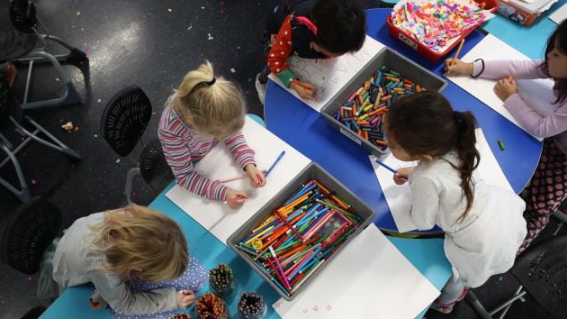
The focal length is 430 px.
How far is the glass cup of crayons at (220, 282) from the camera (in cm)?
142.3
